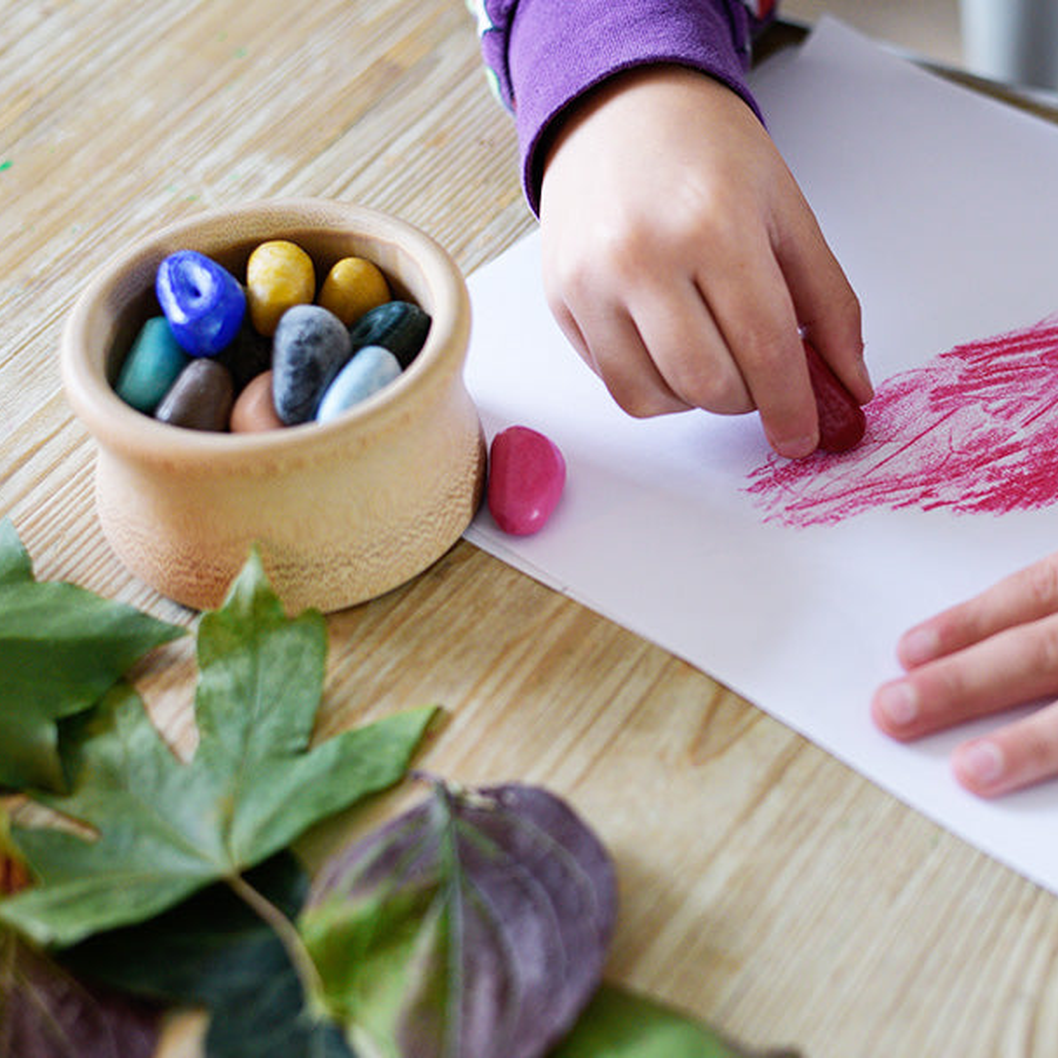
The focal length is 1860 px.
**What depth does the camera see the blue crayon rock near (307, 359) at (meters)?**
about 0.409 m

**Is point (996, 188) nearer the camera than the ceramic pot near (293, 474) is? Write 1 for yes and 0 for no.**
0

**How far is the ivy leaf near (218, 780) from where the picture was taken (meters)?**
about 0.380 m

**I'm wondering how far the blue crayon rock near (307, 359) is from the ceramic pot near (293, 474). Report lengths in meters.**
about 0.030 m

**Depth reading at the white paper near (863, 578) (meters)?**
about 0.430 m

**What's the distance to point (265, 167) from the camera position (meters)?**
about 0.537 m

